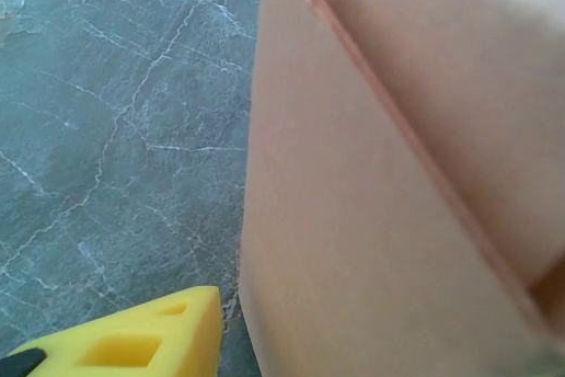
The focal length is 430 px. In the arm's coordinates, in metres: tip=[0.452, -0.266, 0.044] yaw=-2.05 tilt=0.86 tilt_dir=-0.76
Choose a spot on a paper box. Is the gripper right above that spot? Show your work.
Paper box: pixel (444, 123)
Going straight down, the gripper lands at: (287, 306)
Gap right in the picture ≈ 0.000 m
Gap up in the picture ≈ 0.018 m
Picture right, in the arm's axes = (cos(yaw), sin(yaw)) = (cos(-2.05), sin(-2.05)) = (-0.461, -0.887)
Picture up, in the arm's axes = (-sin(yaw), cos(yaw)) = (0.887, -0.461)
Move = gap right · picture right + gap up · picture up = 0.000 · (-0.461, -0.887) + 0.018 · (0.887, -0.461) = (0.016, -0.008) m
Goal = tip + move = (0.452, -0.266) + (0.016, -0.008) = (0.468, -0.274) m
Length of the move = √(0.016² + (-0.008)²) = 0.018 m
Lined up (within 0.02 m)? 0.018 < 0.02, so yes
